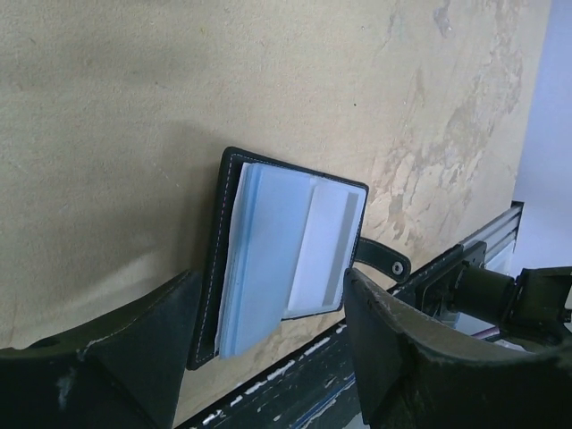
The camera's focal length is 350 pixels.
Are you pointing at the card holder seen at (286, 241) closely enough that the miss is under 20mm? (Y/N)
N
Could you estimate how far the card holder seen at (286, 241) is from the camera? No need to be exact. Tell me briefly.
Estimated at 202mm.
